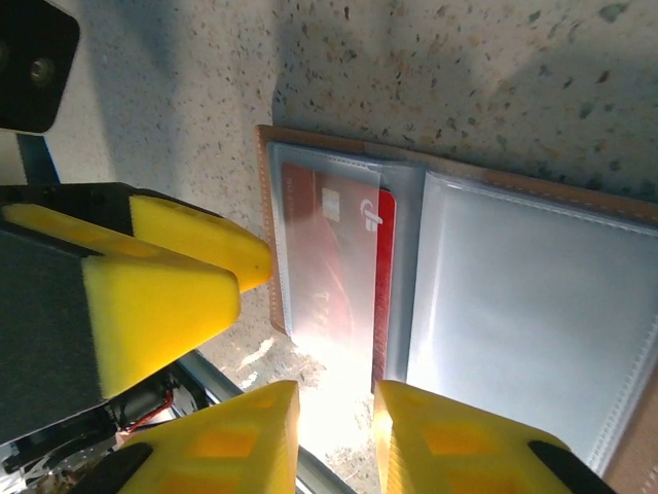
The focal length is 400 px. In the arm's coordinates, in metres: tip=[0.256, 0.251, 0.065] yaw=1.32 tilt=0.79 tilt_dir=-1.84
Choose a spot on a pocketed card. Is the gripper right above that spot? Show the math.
Pocketed card: pixel (386, 267)
Spot straight below the gripper: (444, 318)
Offset right in the image ≈ -0.022 m
Offset up in the image ≈ 0.011 m
Image right, in the arm's axes = (cos(yaw), sin(yaw)) = (cos(1.32), sin(1.32)) = (0.248, 0.969)
Image up, in the arm's axes = (-sin(yaw), cos(yaw)) = (-0.969, 0.248)
Move = offset right × image right + offset up × image up = -0.022 × (0.248, 0.969) + 0.011 × (-0.969, 0.248) = (-0.016, -0.019) m
New position = tip + move = (0.256, 0.251) + (-0.016, -0.019) = (0.240, 0.232) m
Distance to move = √((-0.016)² + (-0.019)²) = 0.025 m
Lined up (within 0.02 m)? 0.025 ≥ 0.02, so no
